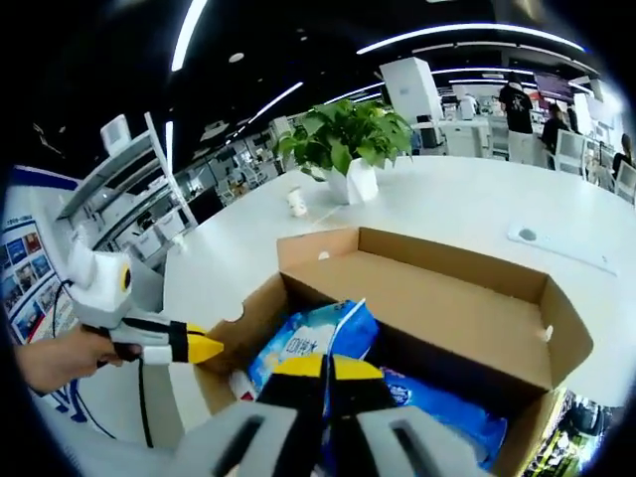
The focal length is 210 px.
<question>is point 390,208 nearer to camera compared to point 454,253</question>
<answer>no</answer>
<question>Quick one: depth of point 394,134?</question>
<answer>43.7 cm</answer>
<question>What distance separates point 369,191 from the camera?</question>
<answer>57.7 cm</answer>
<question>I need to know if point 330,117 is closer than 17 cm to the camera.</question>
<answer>no</answer>
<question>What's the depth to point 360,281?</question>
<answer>22.2 cm</answer>
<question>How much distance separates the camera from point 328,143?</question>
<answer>46.1 cm</answer>
